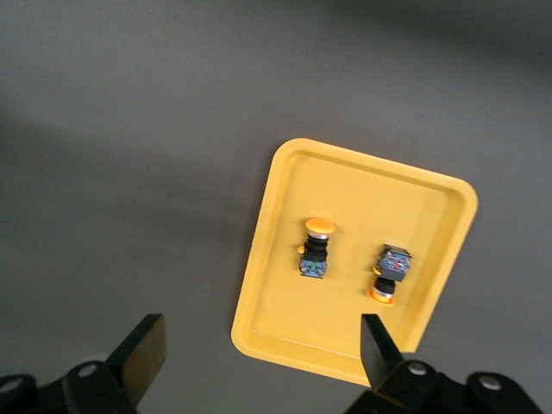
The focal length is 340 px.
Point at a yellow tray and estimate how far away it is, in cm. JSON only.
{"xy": [296, 321], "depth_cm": 51.2}
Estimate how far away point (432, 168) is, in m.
0.437
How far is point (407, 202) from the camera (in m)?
0.448
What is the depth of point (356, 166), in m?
0.434
